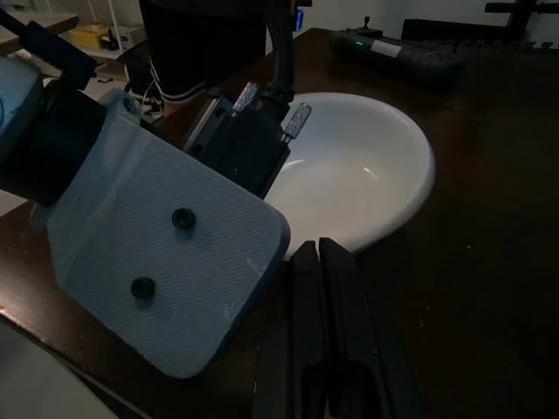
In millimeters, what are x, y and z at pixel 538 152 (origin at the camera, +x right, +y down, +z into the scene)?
(245, -51, 341)

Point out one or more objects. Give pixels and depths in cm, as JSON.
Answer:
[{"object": "white plate", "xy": [366, 171], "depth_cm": 28.0}]

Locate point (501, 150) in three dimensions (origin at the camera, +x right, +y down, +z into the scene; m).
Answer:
(0.214, -0.054, 0.346)

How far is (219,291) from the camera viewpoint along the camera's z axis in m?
0.087

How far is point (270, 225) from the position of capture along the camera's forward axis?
0.087 m

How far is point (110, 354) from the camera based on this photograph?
202mm

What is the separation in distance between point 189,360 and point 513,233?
0.256 meters

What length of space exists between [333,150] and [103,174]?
0.222 metres

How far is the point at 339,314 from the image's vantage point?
7.6cm

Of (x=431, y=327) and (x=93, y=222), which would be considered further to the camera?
(x=431, y=327)

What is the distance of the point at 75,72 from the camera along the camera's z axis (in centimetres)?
11.9

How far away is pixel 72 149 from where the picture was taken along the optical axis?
117 mm

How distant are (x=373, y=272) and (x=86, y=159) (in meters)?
0.180

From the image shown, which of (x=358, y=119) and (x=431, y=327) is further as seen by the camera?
(x=358, y=119)

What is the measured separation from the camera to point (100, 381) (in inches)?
7.45

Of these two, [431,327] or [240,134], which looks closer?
[240,134]

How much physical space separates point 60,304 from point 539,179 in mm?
379

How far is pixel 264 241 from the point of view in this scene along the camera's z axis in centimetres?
8.6
